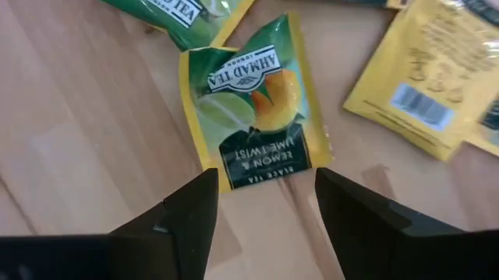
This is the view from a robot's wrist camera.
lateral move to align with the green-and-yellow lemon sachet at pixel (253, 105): left 0.8 cm
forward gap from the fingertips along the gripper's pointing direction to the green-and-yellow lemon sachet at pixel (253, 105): 2.1 cm
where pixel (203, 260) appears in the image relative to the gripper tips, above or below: below
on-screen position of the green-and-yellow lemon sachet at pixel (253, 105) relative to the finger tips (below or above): above
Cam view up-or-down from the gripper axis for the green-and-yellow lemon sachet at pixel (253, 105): up
